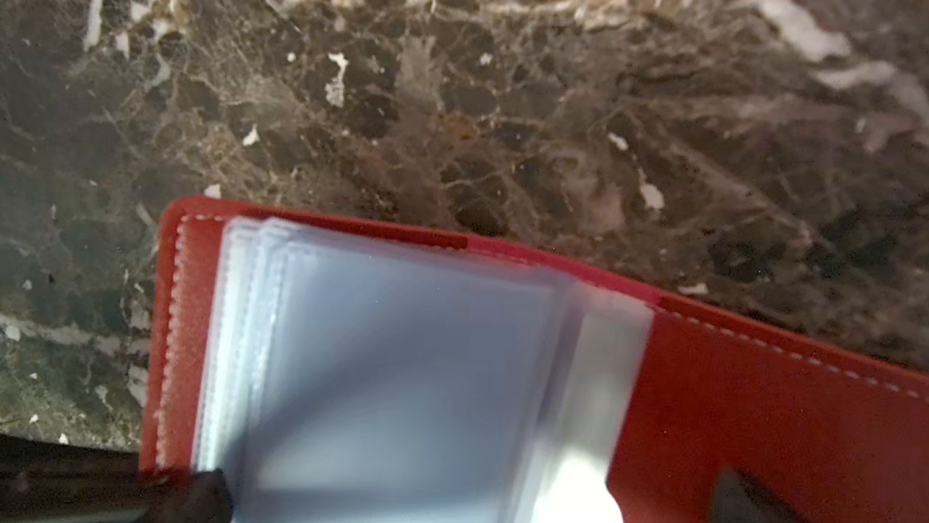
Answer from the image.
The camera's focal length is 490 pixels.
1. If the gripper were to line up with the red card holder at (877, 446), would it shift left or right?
Right, I think.
